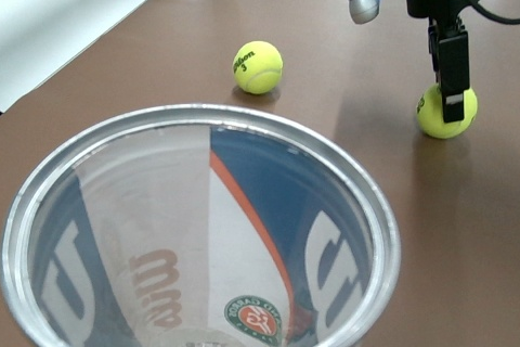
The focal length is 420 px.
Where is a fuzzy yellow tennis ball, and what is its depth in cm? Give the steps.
Pixel: (257, 67)
Edges: (257, 41), (257, 93)
Apparent size = 93 - 41 = 52 px
Physical size ~ 6.6 cm
Depth = focal length * physical size / apparent size = 420 * 6.6 / 52 = 53.3 cm
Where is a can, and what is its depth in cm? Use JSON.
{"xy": [202, 253], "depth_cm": 14.0}
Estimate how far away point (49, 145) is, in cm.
49.6
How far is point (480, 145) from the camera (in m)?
0.512
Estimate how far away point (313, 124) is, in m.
0.535
